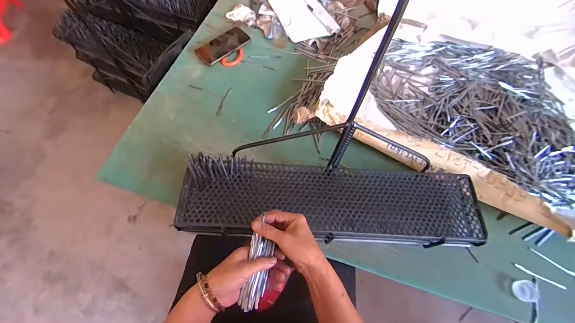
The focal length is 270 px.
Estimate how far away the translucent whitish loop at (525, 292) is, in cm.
55.3
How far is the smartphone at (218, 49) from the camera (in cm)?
81.5
